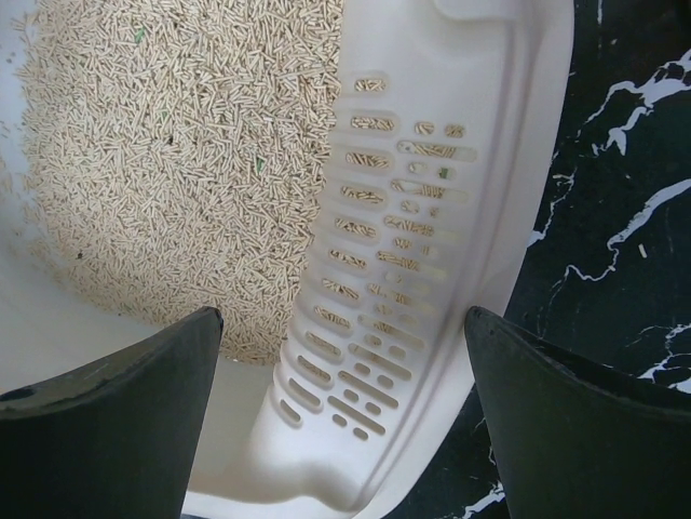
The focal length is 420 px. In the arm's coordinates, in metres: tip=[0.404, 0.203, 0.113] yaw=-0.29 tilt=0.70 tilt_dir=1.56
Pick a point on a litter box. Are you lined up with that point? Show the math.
Litter box: pixel (476, 70)
Going straight down, the gripper lands at: (348, 313)
Error right in the picture ≈ 0.040 m
Error up in the picture ≈ 0.080 m
Picture right, in the arm's axes = (cos(yaw), sin(yaw)) = (cos(-0.29), sin(-0.29)) = (0.958, -0.286)
Picture up, in the arm's axes = (-sin(yaw), cos(yaw)) = (0.286, 0.958)
Move = error right × picture right + error up × picture up = 0.040 × (0.958, -0.286) + 0.080 × (0.286, 0.958) = (0.061, 0.065) m
New position = tip + move = (0.404, 0.203) + (0.061, 0.065) = (0.465, 0.268) m
Length of the move = √(0.061² + 0.065²) = 0.089 m
Lined up (within 0.02 m)? 0.089 ≥ 0.02, so no
